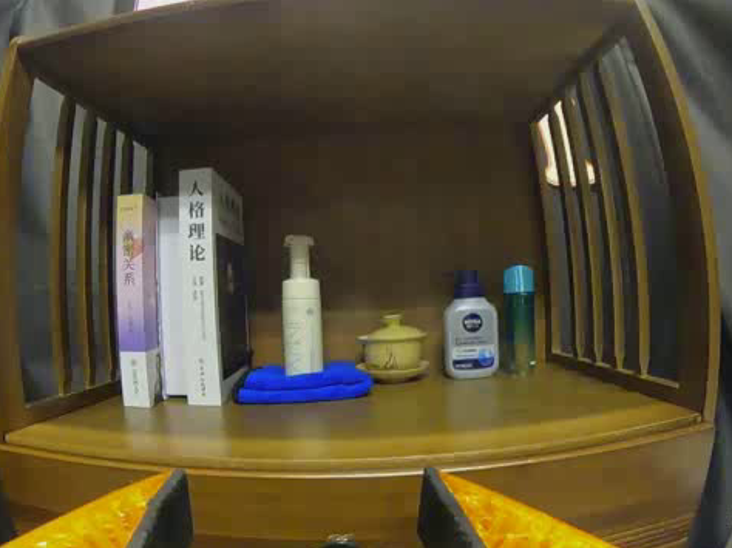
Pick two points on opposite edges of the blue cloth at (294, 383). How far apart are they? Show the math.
Actual size ≈ 13.0 cm
Edges: (239, 387), (371, 379)
Size in pixels = √((371 − 239)² + (387 − 379)²) = 132 px
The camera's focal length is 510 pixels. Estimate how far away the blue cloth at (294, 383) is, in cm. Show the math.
Distance from the camera = focal length × actual size / size in pixels = 510 × 13.0 / 132 = 50.2 cm
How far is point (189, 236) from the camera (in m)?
0.491
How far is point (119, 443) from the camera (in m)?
0.339
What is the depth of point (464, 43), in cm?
40.6
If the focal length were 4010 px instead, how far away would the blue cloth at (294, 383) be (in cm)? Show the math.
Distance from the camera = focal length × actual size / size in pixels = 4010 × 13.0 / 132 = 394.9 cm
